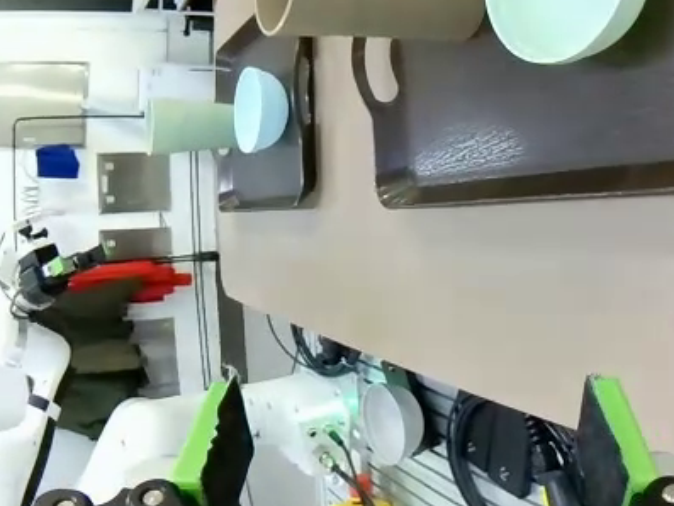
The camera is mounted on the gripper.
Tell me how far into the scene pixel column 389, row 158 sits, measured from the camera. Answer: 0.564 m
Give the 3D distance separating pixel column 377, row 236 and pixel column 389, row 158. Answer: 0.096 m
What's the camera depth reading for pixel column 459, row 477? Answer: 0.747 m
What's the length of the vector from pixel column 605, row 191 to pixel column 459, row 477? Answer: 0.526 m
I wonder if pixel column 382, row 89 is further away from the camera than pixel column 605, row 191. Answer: yes
